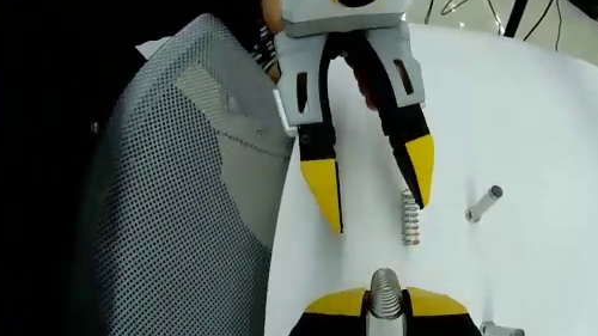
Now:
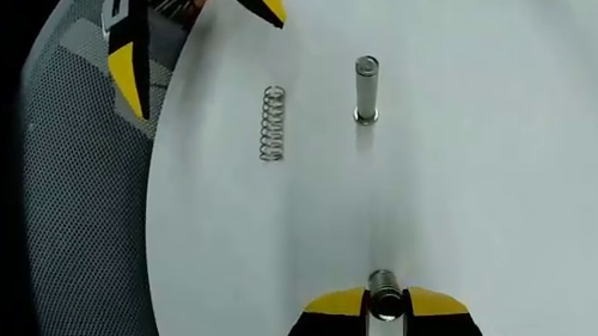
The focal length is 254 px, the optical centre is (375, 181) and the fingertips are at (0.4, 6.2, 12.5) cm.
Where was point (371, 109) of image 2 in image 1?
[481, 212]
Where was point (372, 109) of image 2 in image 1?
[481, 212]
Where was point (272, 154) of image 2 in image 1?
[411, 240]
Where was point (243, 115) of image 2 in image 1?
[386, 211]
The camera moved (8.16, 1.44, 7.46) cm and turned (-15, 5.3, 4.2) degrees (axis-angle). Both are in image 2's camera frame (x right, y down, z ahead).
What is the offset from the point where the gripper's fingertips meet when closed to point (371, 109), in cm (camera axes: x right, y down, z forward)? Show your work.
Same point in image 1: (481, 212)
Lens distortion: too large to triangulate
Depth by eye ≈ 15.3 cm
Right of the camera = (x − centre x) × depth ÷ focal length = (371 − 375) × 15.3 ÷ 254 = -0.2 cm
Down from the camera = (y − centre y) × depth ÷ focal length = (109 − 181) × 15.3 ÷ 254 = -4.3 cm
From the fingertips = (right, down, depth) − fingertips = (-0.2, -4.3, 15.3) − (0.4, 6.2, 12.5) = (-0.6, -10.5, 2.8) cm
Would the fingertips close on that exact spot? no
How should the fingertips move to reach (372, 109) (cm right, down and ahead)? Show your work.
Same point in image 1: (481, 212)
Lens distortion: too large to triangulate
Depth by eye ≈ 15.4 cm
Right of the camera = (x − centre x) × depth ÷ focal length = (372 − 375) × 15.4 ÷ 254 = -0.2 cm
Down from the camera = (y − centre y) × depth ÷ focal length = (109 − 181) × 15.4 ÷ 254 = -4.4 cm
From the fingertips = (right, down, depth) − fingertips = (-0.2, -4.4, 15.4) − (0.4, 6.2, 12.5) = (-0.6, -10.6, 2.9) cm
Would the fingertips close on that exact spot? no
